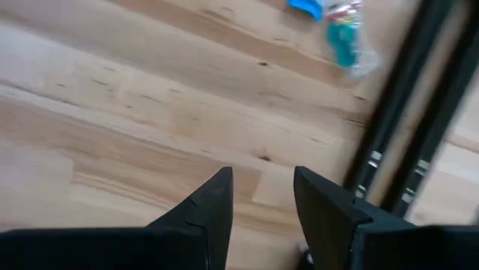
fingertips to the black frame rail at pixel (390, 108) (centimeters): 18.6
